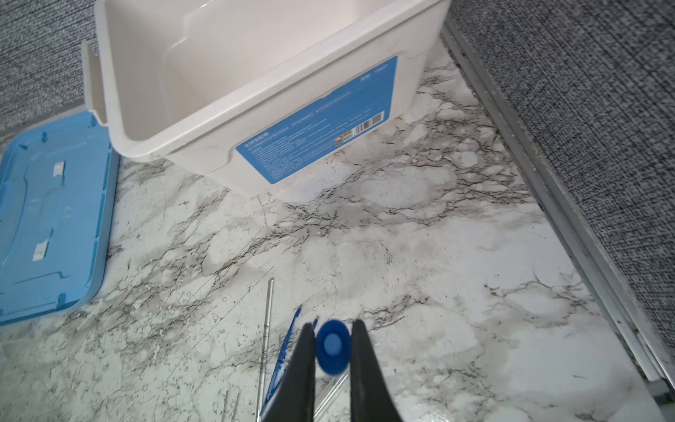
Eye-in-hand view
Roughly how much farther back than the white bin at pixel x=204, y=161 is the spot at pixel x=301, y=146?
56 millimetres
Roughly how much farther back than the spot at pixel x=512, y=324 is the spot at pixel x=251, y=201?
98 millimetres
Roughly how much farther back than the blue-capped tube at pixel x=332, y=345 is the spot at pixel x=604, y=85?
156 millimetres
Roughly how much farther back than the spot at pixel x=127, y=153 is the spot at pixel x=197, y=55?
140 millimetres
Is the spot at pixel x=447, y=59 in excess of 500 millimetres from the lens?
no
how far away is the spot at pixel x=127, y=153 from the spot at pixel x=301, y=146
159 millimetres
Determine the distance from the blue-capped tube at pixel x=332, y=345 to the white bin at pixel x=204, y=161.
198 millimetres
